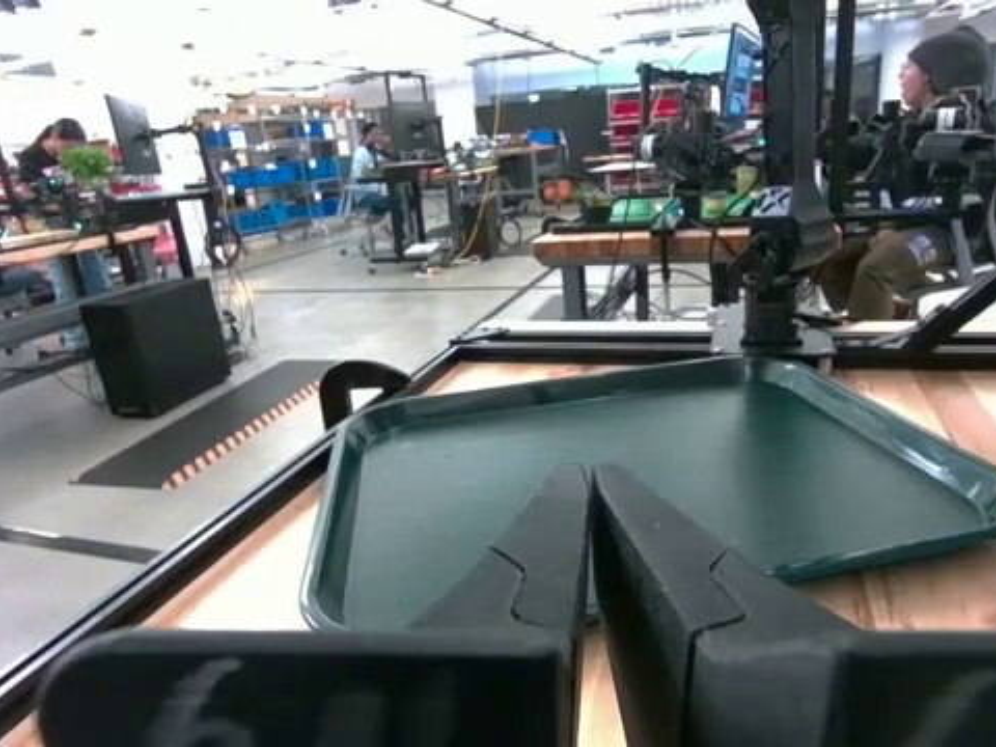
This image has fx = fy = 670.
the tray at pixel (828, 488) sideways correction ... Right 7.9 inches.
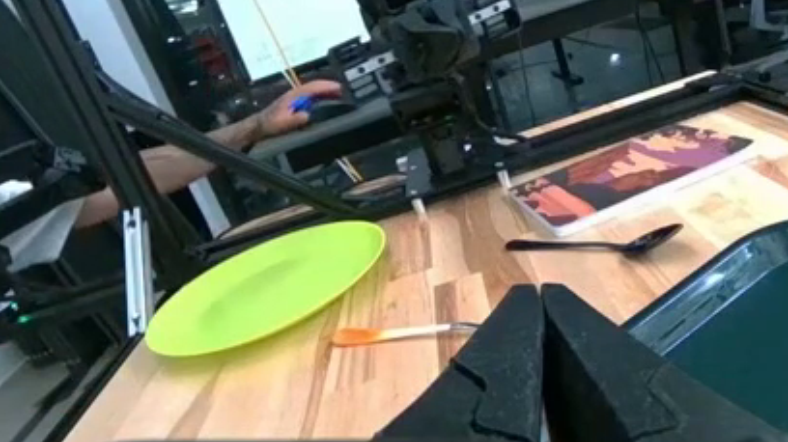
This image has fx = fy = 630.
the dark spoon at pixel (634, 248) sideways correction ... Right 4.3 inches.
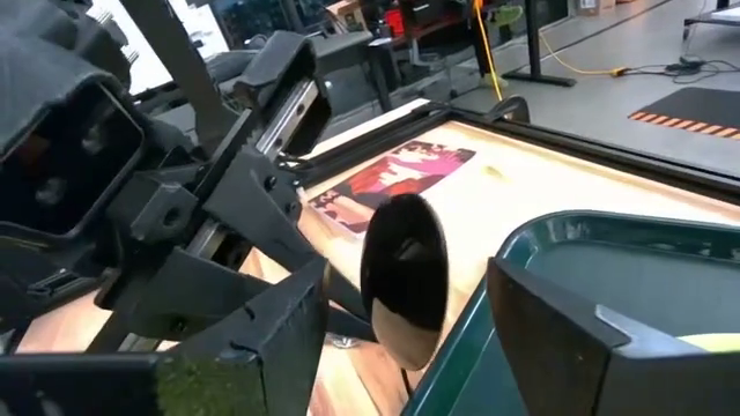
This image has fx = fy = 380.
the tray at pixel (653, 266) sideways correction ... Right 8.6 inches.
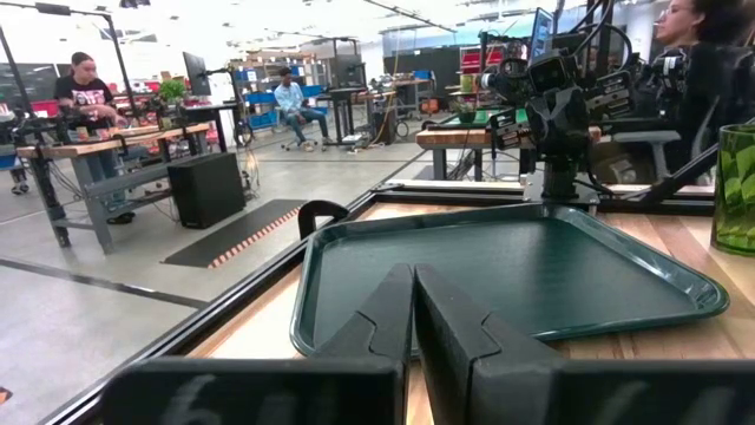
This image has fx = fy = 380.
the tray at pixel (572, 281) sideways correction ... Right 8.8 inches.
